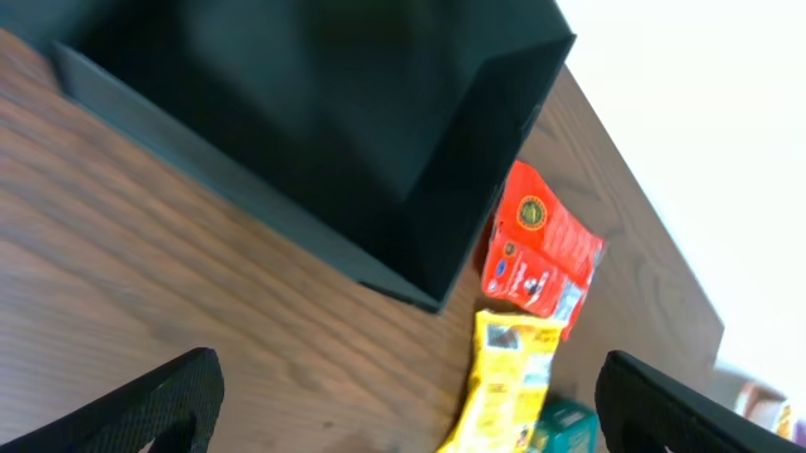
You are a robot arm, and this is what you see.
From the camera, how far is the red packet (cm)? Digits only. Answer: 34.6
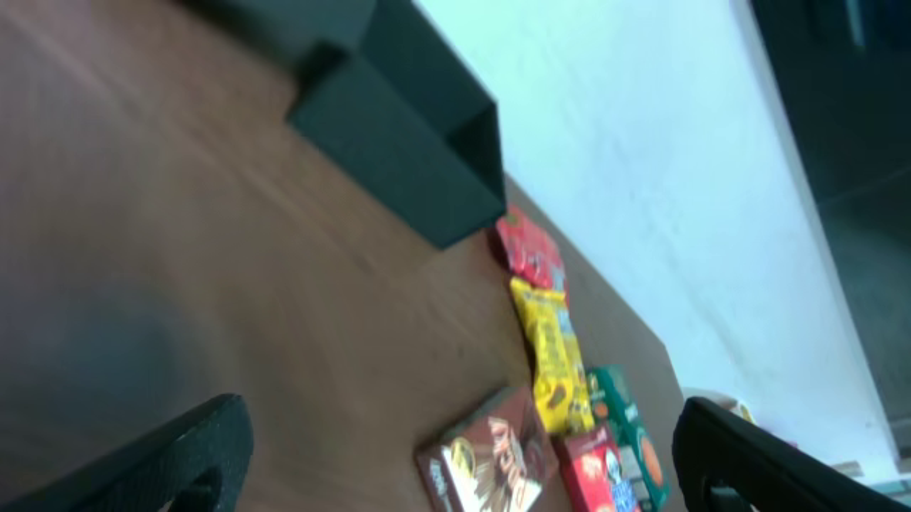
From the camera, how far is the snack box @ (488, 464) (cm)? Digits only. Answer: 31.4
